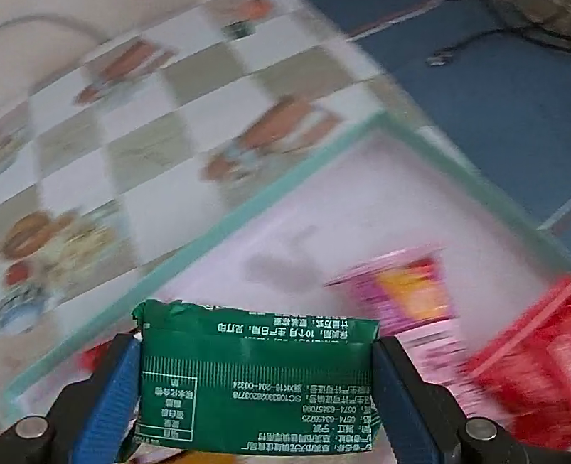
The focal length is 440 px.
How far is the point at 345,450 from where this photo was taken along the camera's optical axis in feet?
0.362

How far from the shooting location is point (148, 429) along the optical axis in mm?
106

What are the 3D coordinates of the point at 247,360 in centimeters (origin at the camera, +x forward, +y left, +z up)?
(11.1, 1.0, -3.4)

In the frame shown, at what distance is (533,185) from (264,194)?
0.583 ft

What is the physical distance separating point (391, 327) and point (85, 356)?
15.5 cm

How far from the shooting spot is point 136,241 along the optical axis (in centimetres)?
27.7

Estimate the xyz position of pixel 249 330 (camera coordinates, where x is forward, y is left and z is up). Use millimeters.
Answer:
(113, 9, -26)

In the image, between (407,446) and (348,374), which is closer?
(407,446)

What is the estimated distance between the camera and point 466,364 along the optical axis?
0.177m

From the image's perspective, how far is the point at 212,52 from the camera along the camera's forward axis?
1.202 ft

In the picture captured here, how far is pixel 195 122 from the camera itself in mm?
323

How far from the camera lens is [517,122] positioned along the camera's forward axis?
0.283 metres

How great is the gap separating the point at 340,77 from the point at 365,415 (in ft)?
0.895

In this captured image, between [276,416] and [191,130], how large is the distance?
0.255 meters

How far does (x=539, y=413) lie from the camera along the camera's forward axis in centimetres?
16.6

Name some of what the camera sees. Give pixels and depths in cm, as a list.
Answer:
- red packet [550, 365]: 16.1 cm
- pink packet [400, 290]: 19.7 cm
- dark green packet [254, 379]: 11.1 cm
- shallow tray [187, 259]: 23.8 cm

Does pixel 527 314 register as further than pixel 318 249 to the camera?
No

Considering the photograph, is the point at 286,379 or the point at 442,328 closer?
the point at 286,379
